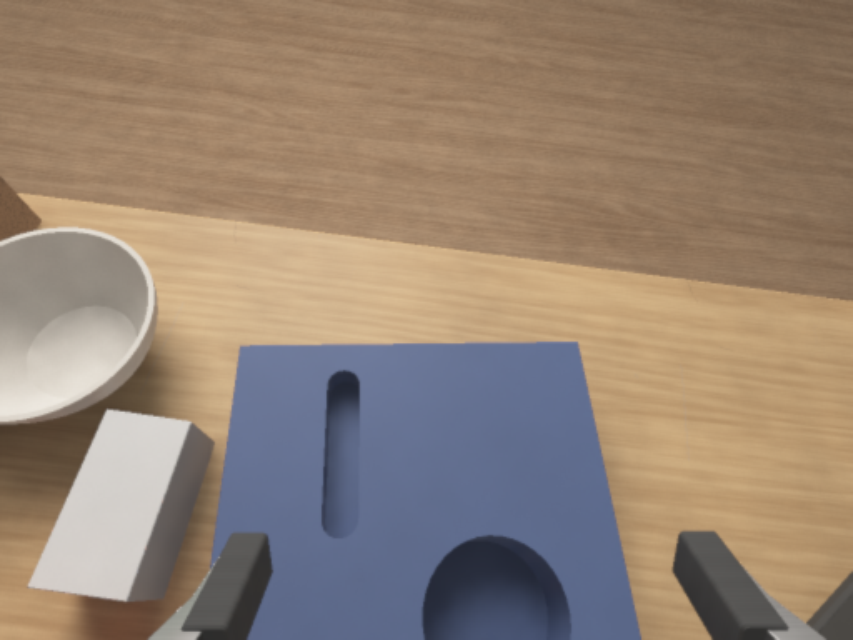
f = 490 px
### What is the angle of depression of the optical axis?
62 deg

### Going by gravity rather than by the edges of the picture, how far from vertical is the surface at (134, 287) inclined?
31 deg

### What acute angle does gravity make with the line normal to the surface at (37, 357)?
0 deg

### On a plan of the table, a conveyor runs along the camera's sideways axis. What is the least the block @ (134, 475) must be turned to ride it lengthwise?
83 deg

